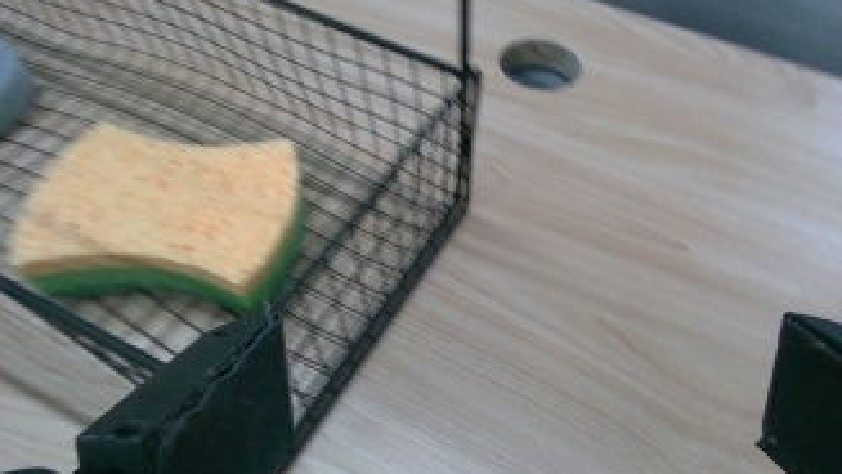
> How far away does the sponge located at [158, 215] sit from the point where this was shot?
21.4 centimeters.
